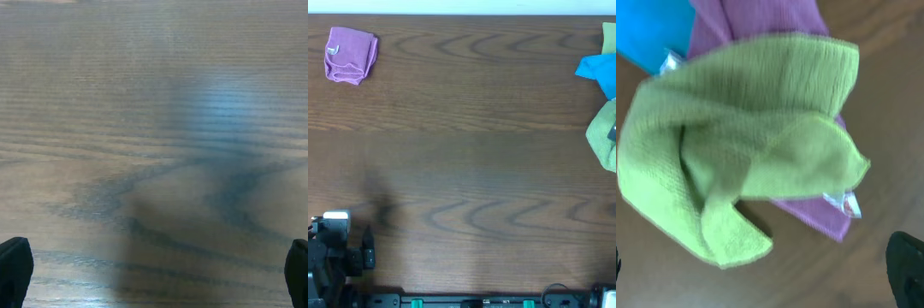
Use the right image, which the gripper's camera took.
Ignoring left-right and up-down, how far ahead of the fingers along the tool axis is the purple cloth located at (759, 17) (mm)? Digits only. 160
